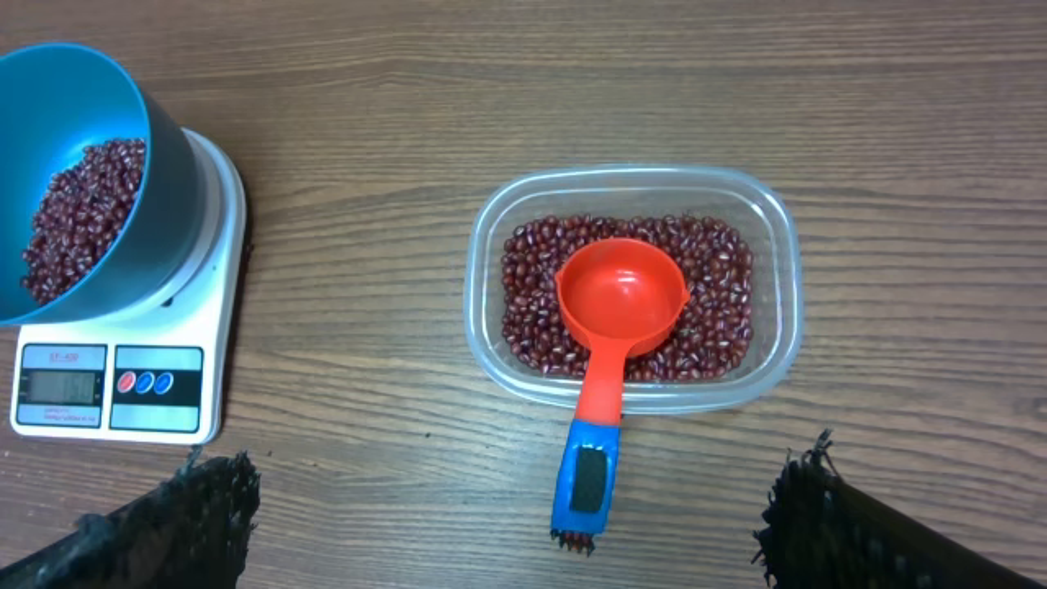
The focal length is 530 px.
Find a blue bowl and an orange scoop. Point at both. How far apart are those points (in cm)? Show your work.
Blue bowl: pixel (74, 103), depth ≈ 34.7 cm
Orange scoop: pixel (624, 295), depth ≈ 29.5 cm
Offset across the image ≈ 37.3 cm
Depth offset = 34.7 - 29.5 = 5.2 cm
Total distance = sqrt(offset across the image^2 + depth offset^2) = sqrt(37.3^2 + 5.2^2) = 37.7 cm
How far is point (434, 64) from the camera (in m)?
0.393
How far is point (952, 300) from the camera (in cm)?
30.1
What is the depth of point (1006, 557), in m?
0.269
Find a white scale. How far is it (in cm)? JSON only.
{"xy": [118, 373], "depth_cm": 35.4}
